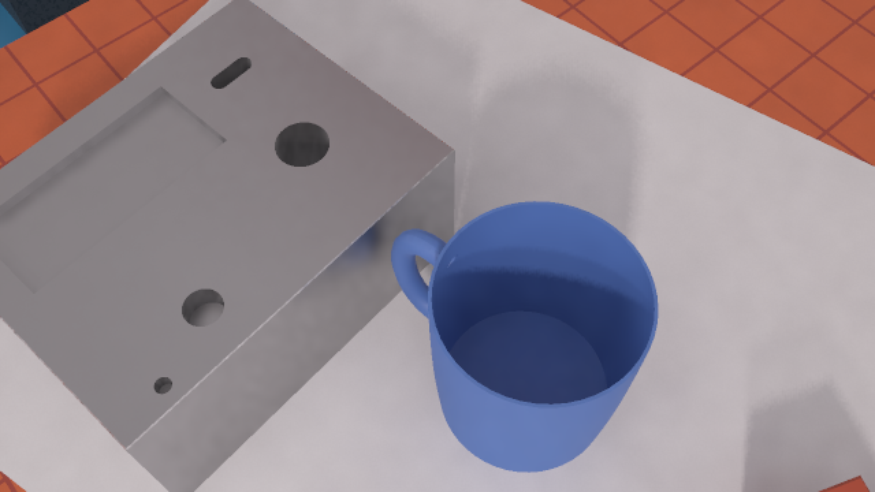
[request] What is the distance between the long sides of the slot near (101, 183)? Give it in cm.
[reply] 4.2
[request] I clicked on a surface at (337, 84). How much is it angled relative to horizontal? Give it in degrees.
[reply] 0
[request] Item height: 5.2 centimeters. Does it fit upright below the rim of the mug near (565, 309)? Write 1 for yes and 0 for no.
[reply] 1
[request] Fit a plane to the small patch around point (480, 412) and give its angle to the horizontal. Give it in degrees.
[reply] 89
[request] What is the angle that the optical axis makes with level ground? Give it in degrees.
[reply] 60
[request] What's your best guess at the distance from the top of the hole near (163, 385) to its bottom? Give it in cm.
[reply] 0.6
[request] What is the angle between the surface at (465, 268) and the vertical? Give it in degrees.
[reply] 1
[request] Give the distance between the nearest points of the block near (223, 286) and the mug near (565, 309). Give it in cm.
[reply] 0.4
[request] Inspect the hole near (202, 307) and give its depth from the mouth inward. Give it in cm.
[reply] 1.1
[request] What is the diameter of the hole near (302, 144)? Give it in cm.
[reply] 2.2
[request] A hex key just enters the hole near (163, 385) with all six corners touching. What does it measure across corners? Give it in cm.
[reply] 0.6
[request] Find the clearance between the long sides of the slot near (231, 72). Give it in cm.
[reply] 0.8
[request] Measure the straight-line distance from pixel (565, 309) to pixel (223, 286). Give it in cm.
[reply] 14.8
